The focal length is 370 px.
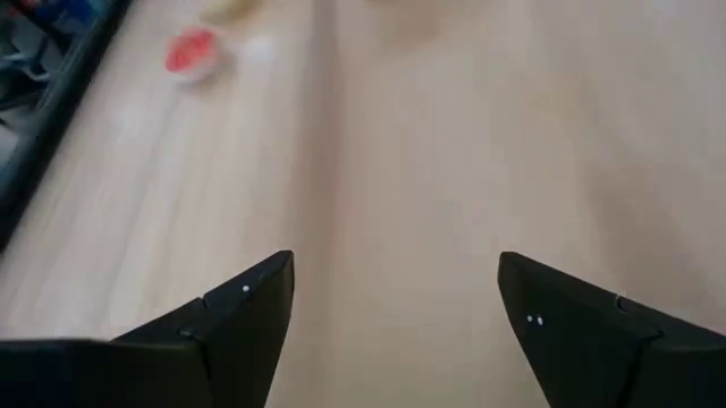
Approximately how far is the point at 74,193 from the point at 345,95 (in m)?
0.227

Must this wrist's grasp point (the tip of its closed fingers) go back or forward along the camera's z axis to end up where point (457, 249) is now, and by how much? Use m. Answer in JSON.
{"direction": "forward", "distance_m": 0.040}

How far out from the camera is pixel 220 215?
209 millimetres

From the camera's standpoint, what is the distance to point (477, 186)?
0.526 ft

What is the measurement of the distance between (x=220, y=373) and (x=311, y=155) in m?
0.153

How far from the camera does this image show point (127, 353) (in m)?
0.043

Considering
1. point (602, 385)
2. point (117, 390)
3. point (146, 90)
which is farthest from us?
point (146, 90)

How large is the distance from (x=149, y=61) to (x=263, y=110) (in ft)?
0.592

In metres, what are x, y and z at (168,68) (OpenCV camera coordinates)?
(-0.156, -0.110, 0.287)

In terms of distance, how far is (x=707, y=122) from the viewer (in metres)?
0.138

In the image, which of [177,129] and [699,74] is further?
[177,129]

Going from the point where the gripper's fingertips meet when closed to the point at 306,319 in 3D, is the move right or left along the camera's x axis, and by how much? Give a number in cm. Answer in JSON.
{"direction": "left", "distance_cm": 3.6}

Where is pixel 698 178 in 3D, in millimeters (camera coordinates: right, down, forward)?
(119, -11, 130)

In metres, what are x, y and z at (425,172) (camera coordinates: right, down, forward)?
(0.028, -0.016, 0.173)

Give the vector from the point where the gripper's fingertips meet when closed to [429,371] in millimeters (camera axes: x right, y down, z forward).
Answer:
(13, 40, 23)

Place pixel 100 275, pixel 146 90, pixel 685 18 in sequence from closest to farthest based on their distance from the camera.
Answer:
1. pixel 685 18
2. pixel 100 275
3. pixel 146 90

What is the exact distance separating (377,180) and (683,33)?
149mm

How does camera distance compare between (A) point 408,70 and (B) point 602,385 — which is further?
(A) point 408,70

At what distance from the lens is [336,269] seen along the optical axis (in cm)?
16.6

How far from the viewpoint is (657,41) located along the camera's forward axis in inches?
6.35

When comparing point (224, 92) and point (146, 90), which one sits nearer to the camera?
point (224, 92)

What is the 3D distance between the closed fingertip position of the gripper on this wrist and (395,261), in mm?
48

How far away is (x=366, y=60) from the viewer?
0.226 m

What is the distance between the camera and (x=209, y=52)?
276mm

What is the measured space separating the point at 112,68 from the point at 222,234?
0.917ft

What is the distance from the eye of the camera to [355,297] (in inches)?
6.16

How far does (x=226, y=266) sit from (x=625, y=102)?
0.656 ft
